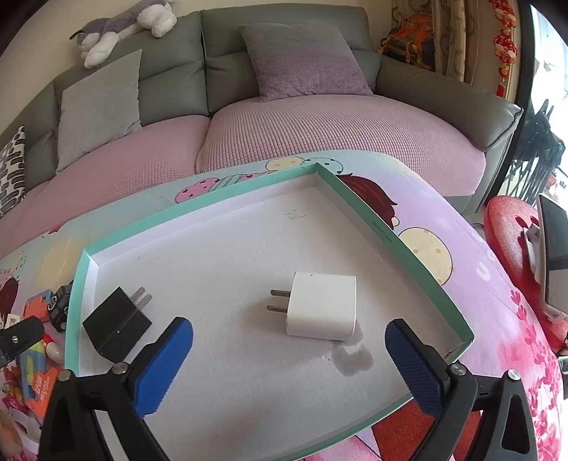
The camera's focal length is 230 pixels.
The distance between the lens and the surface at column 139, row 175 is 38.8 centimeters.
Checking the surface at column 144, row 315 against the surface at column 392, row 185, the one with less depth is the surface at column 144, row 315.
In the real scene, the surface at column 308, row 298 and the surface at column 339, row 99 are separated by 66.9 centimeters, point to point.
